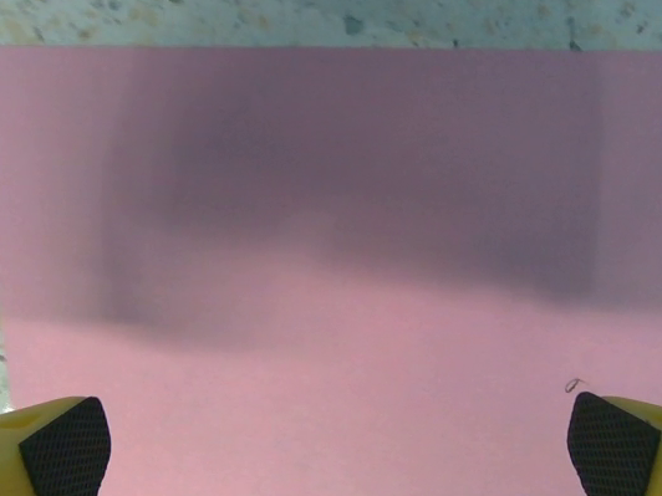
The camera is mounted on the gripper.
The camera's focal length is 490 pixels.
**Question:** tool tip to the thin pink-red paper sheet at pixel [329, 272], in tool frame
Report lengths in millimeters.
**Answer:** 2 millimeters to the left, 14 millimeters up, 32 millimeters forward

